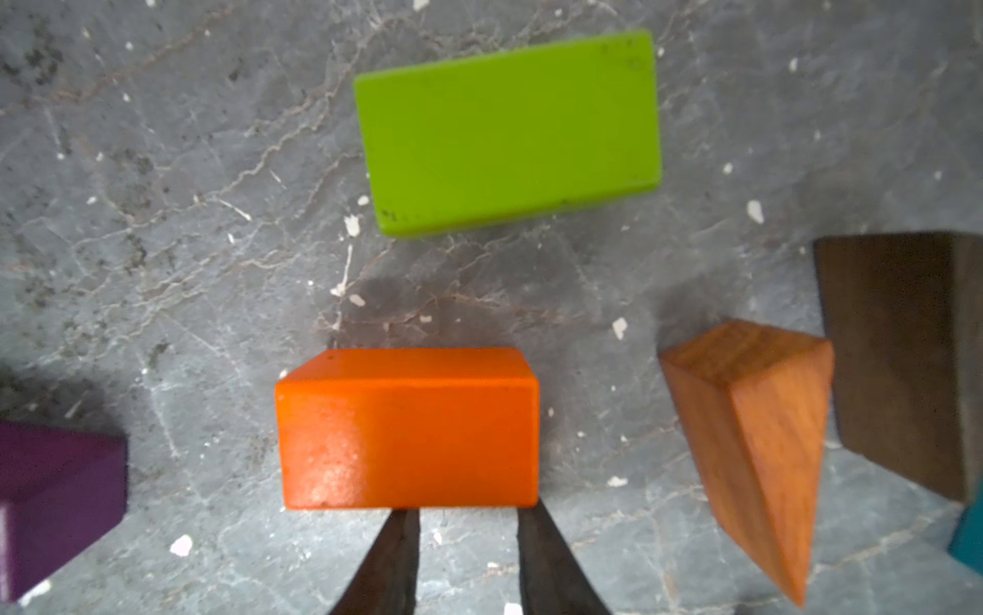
For a straight-on approach to the orange brick at pixel (409,426), shift the end effector 0.015 m left and 0.032 m up.
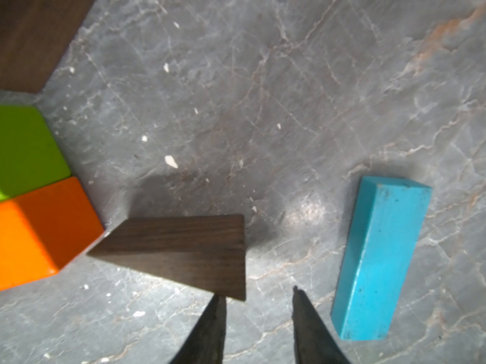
For a straight-on approach to the loose blue bar at pixel (383,258), shift the end effector 0.062 m right and 0.007 m up.
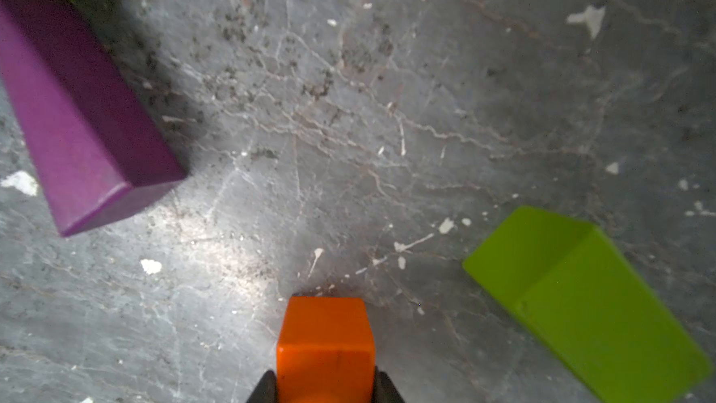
For a straight-on approach to the purple wedge at pixel (81,111), shift the end effector 0.062 m left and 0.082 m up.
